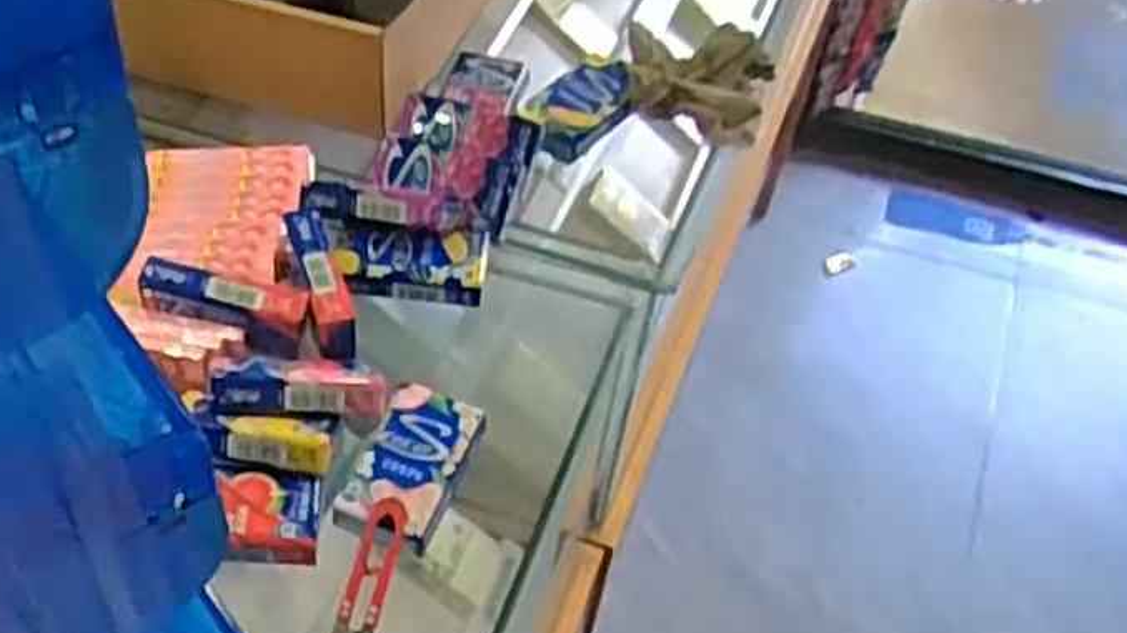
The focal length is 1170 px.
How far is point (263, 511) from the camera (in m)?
0.603
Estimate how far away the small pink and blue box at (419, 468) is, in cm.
63.1
